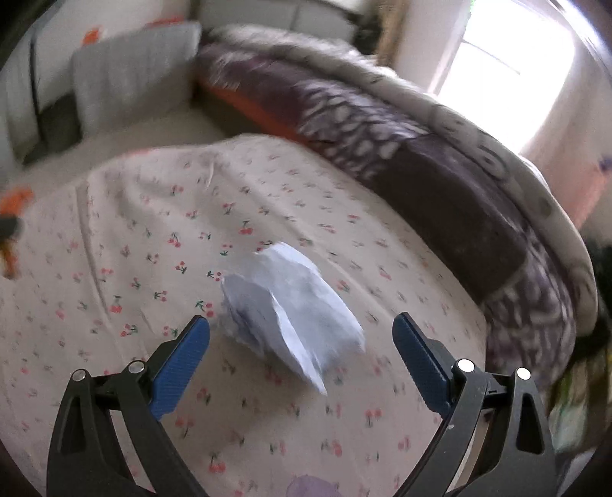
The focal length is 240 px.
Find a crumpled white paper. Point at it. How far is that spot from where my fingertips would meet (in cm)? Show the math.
Where the fingertips would meet: pixel (303, 318), depth ≈ 12.9 cm
Crumpled white paper: pixel (294, 306), depth ≈ 13.8 cm
Ahead = object depth - fingertip depth = 13.8 - 12.9 = 0.9 cm
Right of the fingertips ≈ -0.5 cm
Down from the fingertips ≈ -0.5 cm
Distance = √(ahead² + right² + down²) = √(0.9² + (-0.5)² + (-0.5)²) = 1.1 cm
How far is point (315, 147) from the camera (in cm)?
44.2
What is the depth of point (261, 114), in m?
0.542
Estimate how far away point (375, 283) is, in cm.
22.5
